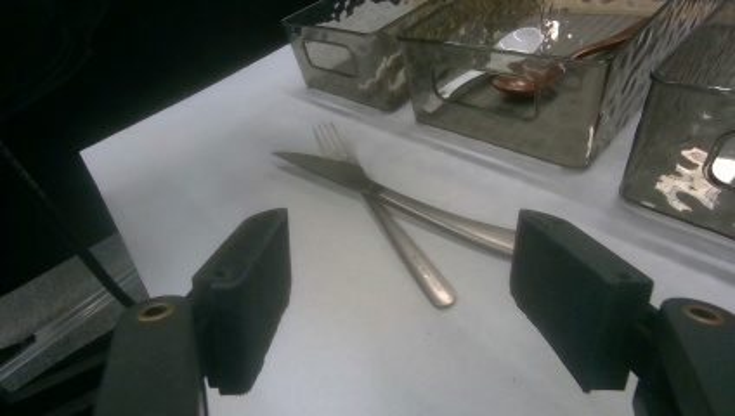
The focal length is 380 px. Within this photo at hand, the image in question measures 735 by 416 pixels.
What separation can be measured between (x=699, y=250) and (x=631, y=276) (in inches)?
6.82

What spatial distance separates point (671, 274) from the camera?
18.4 centimetres

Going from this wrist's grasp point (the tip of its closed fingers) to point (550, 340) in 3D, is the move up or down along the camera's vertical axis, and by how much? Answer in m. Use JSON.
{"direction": "down", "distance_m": 0.023}

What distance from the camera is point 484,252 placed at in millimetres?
220

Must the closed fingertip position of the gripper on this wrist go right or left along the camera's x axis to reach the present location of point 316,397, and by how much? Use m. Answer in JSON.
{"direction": "left", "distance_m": 0.034}

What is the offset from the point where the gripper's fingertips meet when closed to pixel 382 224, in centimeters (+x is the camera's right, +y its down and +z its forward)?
(0.1, 0.4, 14.2)

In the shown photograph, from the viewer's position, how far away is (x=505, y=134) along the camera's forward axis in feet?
0.882

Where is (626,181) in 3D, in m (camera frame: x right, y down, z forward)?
(0.147, -0.015, 0.212)

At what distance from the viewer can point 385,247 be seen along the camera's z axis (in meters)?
0.242

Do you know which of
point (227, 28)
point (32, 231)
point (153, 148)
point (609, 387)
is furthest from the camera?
point (32, 231)

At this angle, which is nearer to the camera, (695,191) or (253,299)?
(253,299)

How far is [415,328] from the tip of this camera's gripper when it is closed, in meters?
0.103

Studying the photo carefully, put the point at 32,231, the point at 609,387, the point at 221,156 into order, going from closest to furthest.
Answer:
the point at 609,387 → the point at 221,156 → the point at 32,231

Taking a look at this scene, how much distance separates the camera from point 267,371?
0.655 feet

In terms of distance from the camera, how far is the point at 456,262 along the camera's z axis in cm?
22.0

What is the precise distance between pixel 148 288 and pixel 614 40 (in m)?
0.437

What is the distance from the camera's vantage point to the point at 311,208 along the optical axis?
0.944ft

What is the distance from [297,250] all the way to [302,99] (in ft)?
0.756

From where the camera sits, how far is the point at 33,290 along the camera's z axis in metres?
1.306

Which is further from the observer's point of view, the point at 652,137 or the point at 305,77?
the point at 305,77

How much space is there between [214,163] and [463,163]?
0.242m

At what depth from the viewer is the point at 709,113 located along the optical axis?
6.31 inches

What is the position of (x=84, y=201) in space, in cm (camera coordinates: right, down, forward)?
(-86.3, -1.9, 114.0)

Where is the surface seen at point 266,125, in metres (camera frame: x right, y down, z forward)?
(-0.108, -0.089, 0.405)

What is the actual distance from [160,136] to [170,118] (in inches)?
1.72

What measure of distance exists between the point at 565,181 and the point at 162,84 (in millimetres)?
1106

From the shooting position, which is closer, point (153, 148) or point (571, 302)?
point (571, 302)
